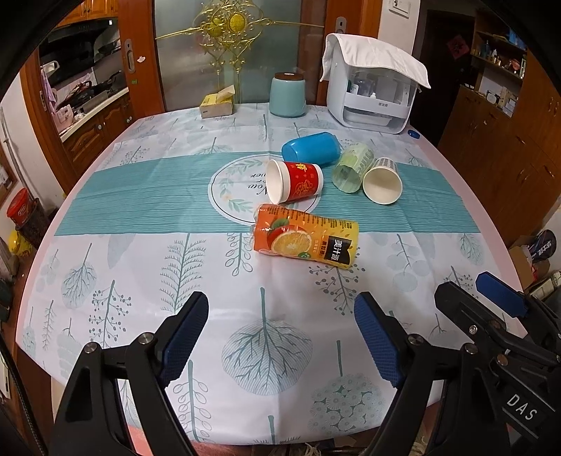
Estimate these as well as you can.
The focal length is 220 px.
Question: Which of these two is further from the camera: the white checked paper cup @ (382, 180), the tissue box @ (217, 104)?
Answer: the tissue box

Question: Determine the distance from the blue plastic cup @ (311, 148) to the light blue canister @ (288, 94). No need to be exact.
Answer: roughly 0.28 metres

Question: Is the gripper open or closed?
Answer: The gripper is open.

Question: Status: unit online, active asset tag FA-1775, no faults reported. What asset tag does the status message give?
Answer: FA-1775

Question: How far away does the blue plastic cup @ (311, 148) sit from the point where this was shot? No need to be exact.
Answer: roughly 0.37 metres

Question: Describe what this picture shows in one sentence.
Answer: A black gripper reaches toward a dining table with a leaf-patterned cover, on which there are several cups lying on their sides, an orange package with fruit printed on it, a tissue box, a teal container and a white cabinet with a cloth on top.

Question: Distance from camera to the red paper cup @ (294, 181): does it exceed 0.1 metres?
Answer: yes

